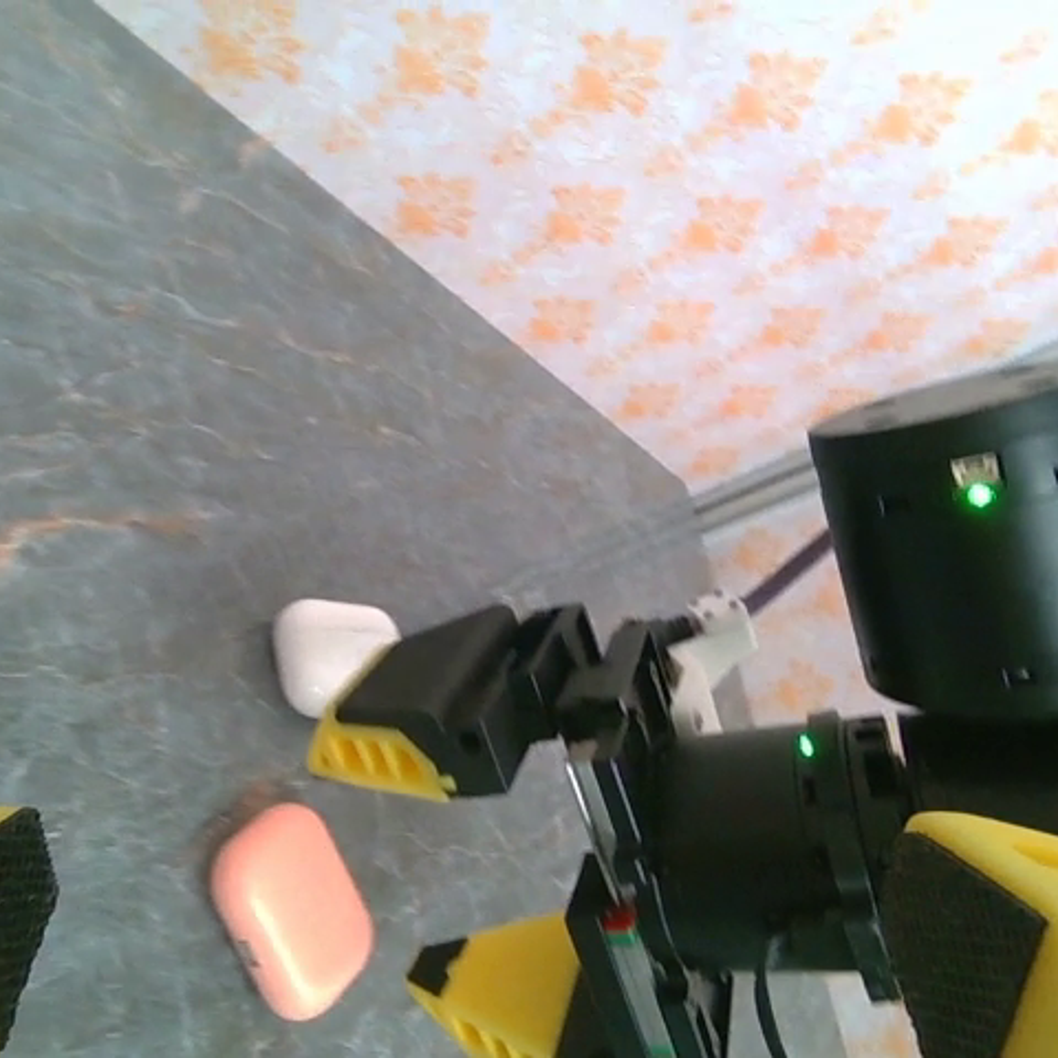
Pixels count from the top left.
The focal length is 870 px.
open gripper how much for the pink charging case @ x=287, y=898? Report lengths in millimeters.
Probably around 42 mm.
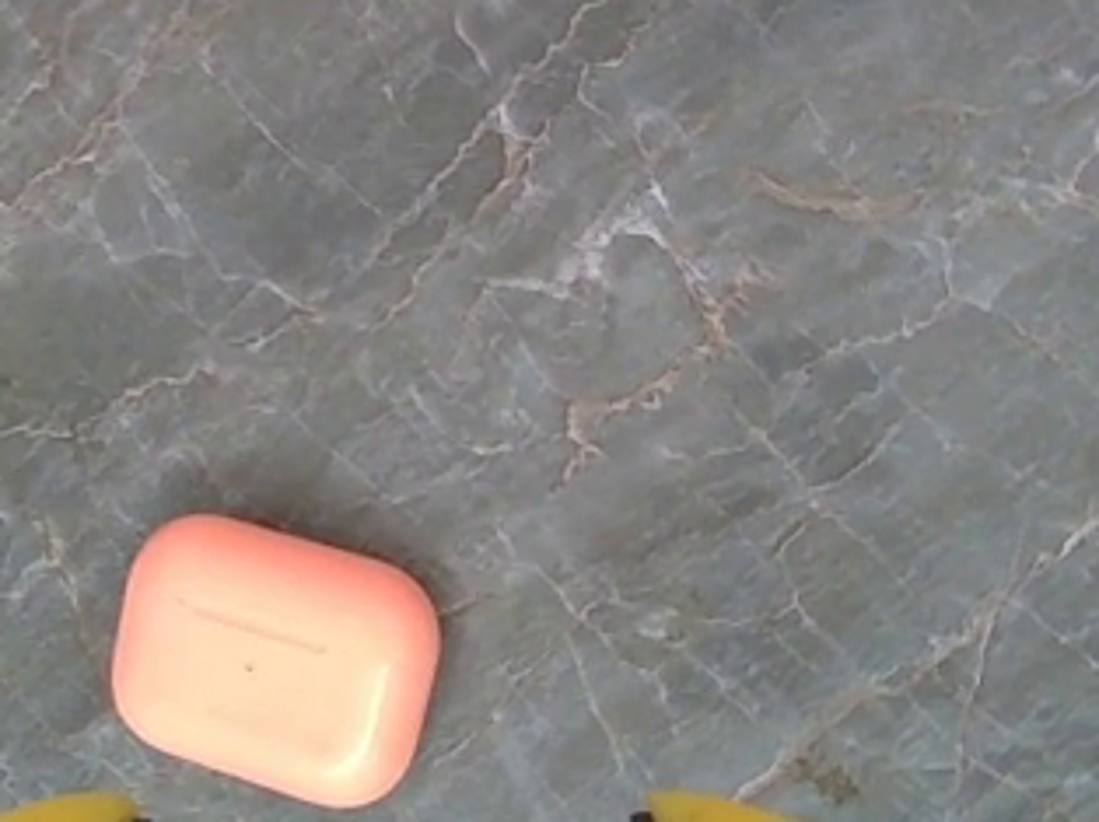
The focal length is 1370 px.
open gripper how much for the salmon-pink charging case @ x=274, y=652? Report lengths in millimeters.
Probably around 57 mm.
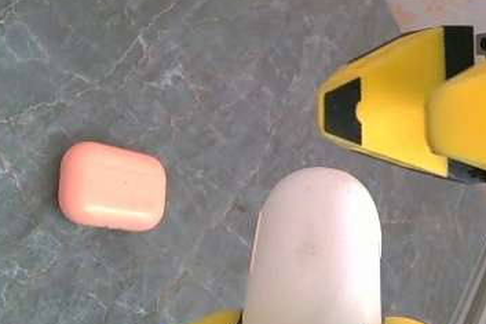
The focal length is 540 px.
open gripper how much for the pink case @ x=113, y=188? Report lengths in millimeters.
Probably around 57 mm.
